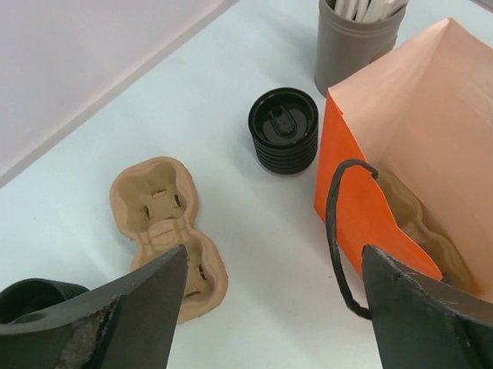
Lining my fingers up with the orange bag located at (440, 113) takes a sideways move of 152 mm to the right.
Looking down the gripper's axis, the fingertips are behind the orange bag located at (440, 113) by 185 mm.
